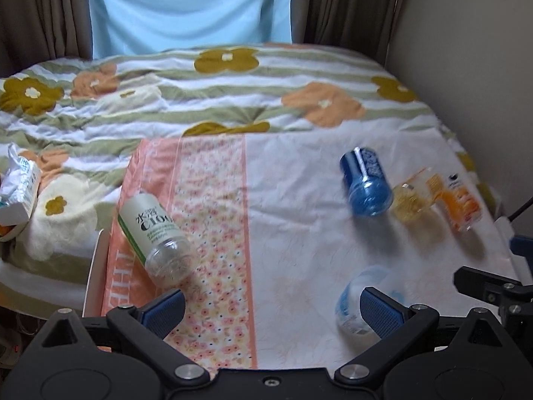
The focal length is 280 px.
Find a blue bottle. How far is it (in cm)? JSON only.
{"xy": [366, 184], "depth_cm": 35.2}
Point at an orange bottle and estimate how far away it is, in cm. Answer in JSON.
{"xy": [462, 201], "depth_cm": 36.2}
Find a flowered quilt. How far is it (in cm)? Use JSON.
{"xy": [203, 91], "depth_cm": 86.1}
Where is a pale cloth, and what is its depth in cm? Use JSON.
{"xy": [297, 222], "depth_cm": 37.8}
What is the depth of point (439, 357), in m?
0.060
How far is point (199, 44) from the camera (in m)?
1.262
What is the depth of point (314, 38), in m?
1.273
